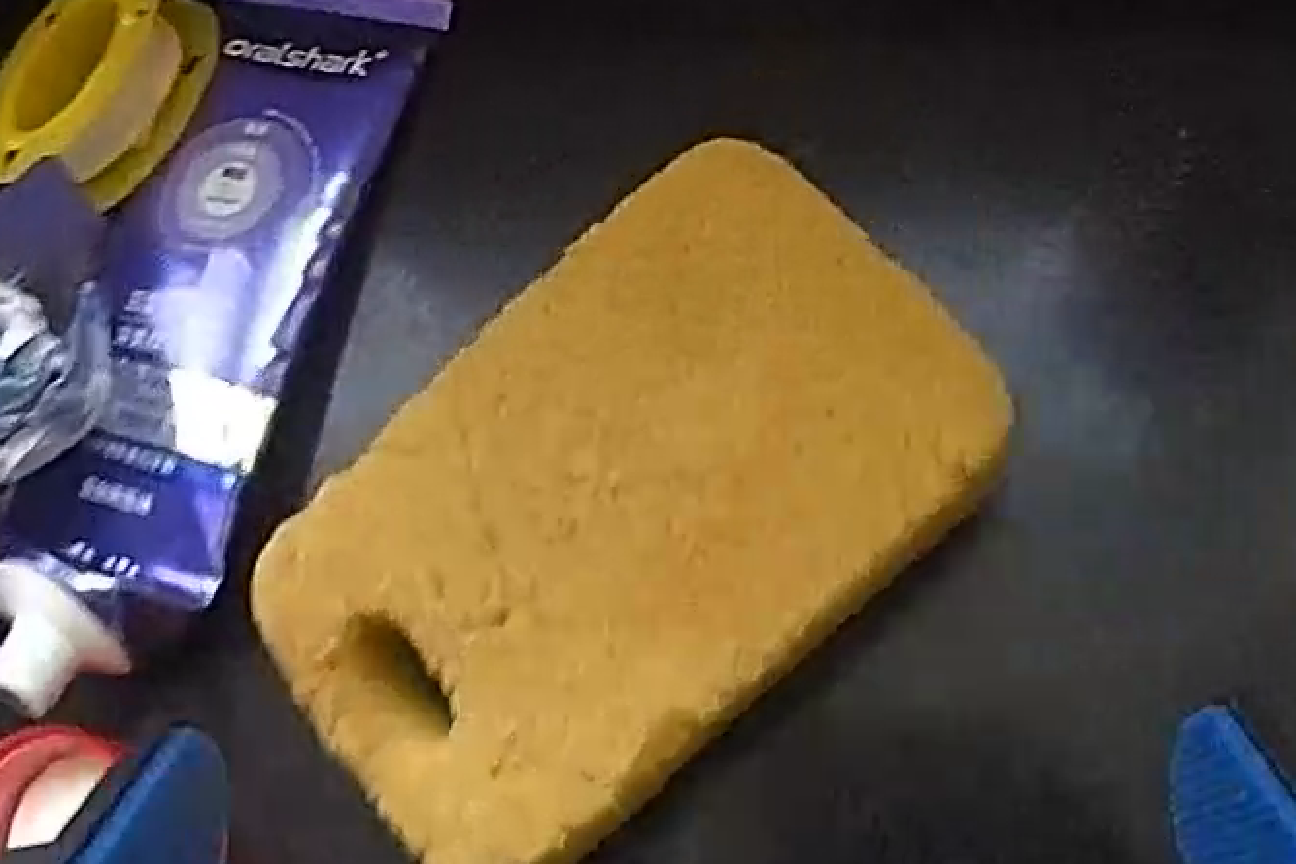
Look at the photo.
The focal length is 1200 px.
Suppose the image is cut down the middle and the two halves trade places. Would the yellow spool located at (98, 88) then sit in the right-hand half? yes
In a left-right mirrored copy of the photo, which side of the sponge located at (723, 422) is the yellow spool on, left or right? right
